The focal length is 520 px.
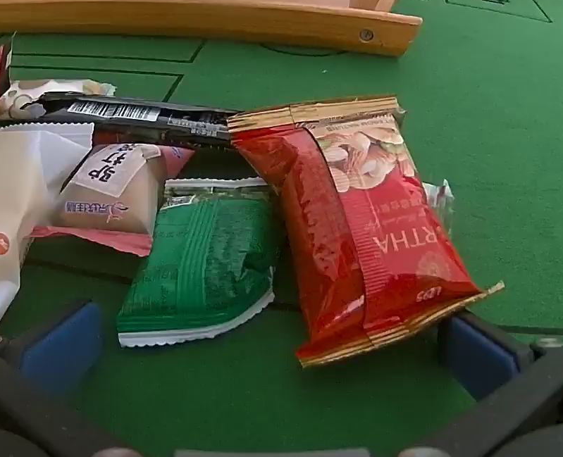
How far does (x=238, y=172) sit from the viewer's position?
0.206m

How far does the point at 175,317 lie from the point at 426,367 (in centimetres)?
7.6

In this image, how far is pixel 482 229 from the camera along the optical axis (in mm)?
199

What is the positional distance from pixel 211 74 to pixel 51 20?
0.131 meters

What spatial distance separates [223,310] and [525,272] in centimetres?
11.3

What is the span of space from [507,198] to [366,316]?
0.110 metres

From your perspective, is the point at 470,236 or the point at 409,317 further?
the point at 470,236

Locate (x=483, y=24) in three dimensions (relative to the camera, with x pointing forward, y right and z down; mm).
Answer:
(357, 155, -152)

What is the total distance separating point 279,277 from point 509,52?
0.259 m

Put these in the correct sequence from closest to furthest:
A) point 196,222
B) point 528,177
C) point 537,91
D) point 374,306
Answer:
point 374,306 < point 196,222 < point 528,177 < point 537,91

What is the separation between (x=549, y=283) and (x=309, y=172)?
0.102 m

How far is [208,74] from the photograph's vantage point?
0.912 feet

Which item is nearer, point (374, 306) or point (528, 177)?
point (374, 306)

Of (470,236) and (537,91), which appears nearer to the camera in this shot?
(470,236)

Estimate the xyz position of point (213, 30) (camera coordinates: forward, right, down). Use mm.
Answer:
(302, -41, -120)

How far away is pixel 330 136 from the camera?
0.159 meters

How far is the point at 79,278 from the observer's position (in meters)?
0.165

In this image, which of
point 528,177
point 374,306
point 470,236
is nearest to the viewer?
point 374,306

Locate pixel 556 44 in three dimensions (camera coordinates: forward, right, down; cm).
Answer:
(34.3, 21.0, -13.6)

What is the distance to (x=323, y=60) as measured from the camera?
29.3cm

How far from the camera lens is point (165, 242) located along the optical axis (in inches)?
6.36

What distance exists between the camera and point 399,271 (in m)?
0.139

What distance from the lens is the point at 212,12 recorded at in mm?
291
